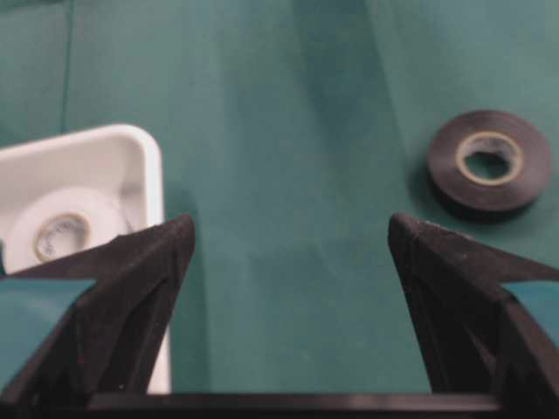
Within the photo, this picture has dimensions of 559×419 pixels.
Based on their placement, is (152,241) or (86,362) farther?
(152,241)

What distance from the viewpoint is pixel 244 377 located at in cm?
31.1

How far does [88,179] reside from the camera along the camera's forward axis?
374 mm

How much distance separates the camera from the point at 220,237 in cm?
35.3

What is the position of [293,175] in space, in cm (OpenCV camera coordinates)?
(1.4, -2.0, 36.6)

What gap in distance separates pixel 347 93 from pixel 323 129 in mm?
33

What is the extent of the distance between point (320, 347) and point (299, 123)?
0.507ft

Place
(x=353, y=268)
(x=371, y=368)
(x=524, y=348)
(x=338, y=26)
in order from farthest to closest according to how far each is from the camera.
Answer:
1. (x=338, y=26)
2. (x=353, y=268)
3. (x=371, y=368)
4. (x=524, y=348)

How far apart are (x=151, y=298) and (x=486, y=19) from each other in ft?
1.158

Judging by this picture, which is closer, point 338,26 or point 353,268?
point 353,268

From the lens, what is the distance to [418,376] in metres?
0.297

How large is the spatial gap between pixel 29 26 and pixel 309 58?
249 mm

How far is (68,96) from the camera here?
0.430m

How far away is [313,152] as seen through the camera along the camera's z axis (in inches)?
14.62

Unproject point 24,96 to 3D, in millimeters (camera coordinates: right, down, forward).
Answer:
(-195, -86, 438)

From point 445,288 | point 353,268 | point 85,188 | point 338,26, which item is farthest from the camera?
point 338,26

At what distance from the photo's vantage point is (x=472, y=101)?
0.369 m

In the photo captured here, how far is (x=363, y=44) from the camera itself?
0.405 meters

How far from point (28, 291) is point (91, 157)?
27.5 cm

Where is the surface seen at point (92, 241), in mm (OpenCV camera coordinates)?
(-110, 22, 342)

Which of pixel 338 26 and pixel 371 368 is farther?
pixel 338 26

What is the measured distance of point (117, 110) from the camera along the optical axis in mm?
415

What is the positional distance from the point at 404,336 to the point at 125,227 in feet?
0.598
